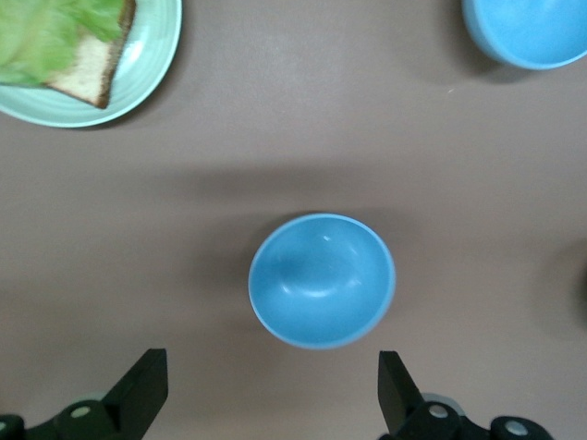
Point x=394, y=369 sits 5.1 inches from the camera.
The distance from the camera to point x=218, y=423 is 16.8 inches.
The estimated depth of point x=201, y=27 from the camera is 12.1 inches.
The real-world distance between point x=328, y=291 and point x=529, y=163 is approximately 9.7 inches.
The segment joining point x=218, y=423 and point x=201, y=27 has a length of 16.9 inches.
